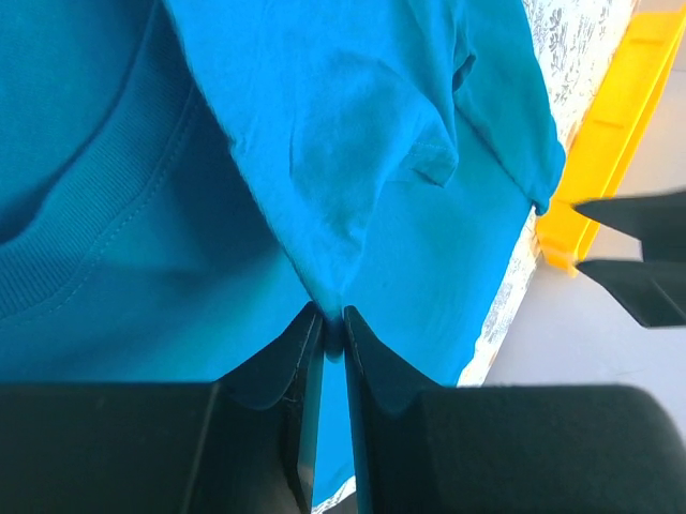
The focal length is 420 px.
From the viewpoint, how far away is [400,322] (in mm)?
313

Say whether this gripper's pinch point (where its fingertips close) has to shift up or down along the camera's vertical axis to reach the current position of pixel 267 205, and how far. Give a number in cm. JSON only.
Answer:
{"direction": "up", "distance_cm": 3.6}

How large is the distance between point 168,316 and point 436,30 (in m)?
0.159

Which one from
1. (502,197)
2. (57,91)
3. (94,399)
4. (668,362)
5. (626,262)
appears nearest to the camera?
(94,399)

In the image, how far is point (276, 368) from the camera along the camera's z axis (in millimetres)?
85

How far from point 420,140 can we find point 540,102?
20.3cm

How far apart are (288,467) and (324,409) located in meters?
0.200

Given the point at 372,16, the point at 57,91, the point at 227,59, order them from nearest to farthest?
1. the point at 57,91
2. the point at 227,59
3. the point at 372,16

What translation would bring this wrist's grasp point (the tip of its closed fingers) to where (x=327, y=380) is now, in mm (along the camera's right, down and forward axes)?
(-3, 53, 100)

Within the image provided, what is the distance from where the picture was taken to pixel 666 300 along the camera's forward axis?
241 millimetres

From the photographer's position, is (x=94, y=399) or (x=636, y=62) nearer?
(x=94, y=399)

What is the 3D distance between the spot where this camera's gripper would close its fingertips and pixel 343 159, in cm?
5.8

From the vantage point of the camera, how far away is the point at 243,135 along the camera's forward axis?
0.414ft

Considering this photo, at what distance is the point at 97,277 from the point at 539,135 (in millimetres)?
386

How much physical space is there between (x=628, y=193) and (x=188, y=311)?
0.871m

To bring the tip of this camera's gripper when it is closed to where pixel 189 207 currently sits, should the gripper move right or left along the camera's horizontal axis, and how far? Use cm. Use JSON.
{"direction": "left", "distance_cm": 4.3}

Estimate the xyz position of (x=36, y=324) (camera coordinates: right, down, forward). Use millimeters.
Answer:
(-75, 16, 104)

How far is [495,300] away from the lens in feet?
1.913

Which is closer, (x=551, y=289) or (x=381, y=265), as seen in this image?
(x=381, y=265)

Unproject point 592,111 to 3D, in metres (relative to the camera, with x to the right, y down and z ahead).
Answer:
(0.369, -0.214, 0.595)

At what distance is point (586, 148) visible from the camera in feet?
1.928

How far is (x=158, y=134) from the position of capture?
11.1 cm

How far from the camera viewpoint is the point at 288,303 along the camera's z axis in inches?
7.48

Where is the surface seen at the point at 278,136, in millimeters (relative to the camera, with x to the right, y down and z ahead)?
(-19, -42, 140)

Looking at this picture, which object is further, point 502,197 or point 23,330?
point 502,197

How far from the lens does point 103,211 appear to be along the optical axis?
10.8cm

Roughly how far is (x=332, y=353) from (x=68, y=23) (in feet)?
0.369
